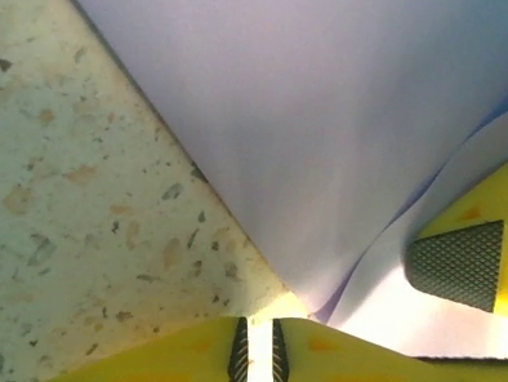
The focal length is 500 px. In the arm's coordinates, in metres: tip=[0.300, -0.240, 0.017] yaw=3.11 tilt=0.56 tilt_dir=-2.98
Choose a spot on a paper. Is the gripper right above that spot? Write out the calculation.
Paper: pixel (325, 14)
Going straight down, the gripper lands at: (241, 320)
Gap right in the image ~ 0.016 m
Gap up in the image ~ 0.058 m
Image right, in the arm's axes = (cos(yaw), sin(yaw)) = (cos(3.11), sin(3.11)) = (-1.000, 0.032)
Image up, in the arm's axes = (-sin(yaw), cos(yaw)) = (-0.032, -1.000)
Move = gap right * image right + gap up * image up = 0.016 * (-1.000, 0.032) + 0.058 * (-0.032, -1.000) = (-0.018, -0.057) m
New position = tip + move = (0.300, -0.240) + (-0.018, -0.057) = (0.282, -0.297) m
Distance to move = sqrt((-0.018)**2 + (-0.057)**2) = 0.060 m
Lined up (within 0.02 m)? 0.060 >= 0.02, so no
